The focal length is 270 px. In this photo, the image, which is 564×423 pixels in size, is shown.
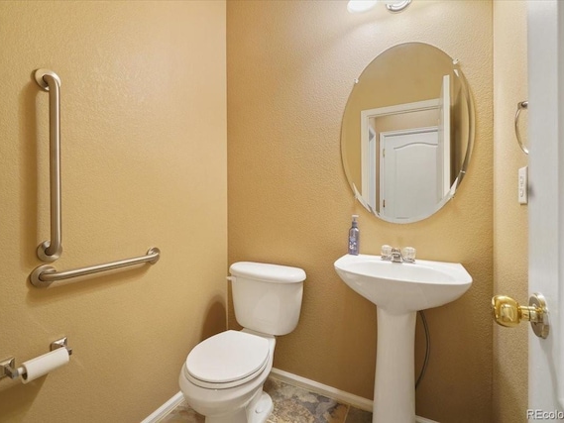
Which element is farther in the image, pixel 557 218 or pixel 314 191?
pixel 314 191

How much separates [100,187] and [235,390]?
100 centimetres

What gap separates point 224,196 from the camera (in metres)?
1.83

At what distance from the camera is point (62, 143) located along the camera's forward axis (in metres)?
0.99

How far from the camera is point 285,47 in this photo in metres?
1.65

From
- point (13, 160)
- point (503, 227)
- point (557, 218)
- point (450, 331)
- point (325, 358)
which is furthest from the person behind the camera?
point (325, 358)

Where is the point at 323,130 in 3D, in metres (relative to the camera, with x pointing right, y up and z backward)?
(0.24, 0.48, -1.56)

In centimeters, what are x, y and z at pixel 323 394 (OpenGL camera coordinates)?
(24, -108, -157)

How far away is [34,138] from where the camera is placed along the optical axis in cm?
92

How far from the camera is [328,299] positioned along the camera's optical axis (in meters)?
1.56

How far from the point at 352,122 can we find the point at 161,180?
109cm

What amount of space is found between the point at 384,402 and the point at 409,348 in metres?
0.27

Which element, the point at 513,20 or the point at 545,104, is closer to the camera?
the point at 545,104

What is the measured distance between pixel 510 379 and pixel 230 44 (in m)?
2.28

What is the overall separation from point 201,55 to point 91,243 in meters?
1.25

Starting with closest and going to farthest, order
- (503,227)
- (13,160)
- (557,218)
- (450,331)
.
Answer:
(557,218), (13,160), (503,227), (450,331)

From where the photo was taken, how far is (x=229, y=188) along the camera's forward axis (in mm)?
1848

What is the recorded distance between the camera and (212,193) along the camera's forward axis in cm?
172

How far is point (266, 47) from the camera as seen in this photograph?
1.71 metres

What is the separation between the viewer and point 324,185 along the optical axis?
61.4 inches

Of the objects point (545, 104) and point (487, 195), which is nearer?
point (545, 104)

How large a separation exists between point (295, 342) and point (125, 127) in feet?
4.99

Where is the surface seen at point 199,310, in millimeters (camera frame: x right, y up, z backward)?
(-511, -611, -1624)
